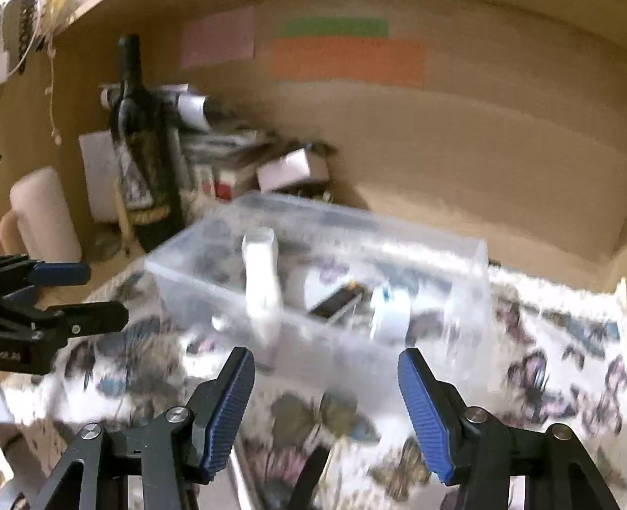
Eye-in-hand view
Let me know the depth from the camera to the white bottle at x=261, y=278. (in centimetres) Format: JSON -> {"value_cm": 28.1}
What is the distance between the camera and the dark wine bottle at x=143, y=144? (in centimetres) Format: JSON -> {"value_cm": 30.5}
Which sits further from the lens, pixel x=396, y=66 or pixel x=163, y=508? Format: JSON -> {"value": "pixel x=396, y=66"}
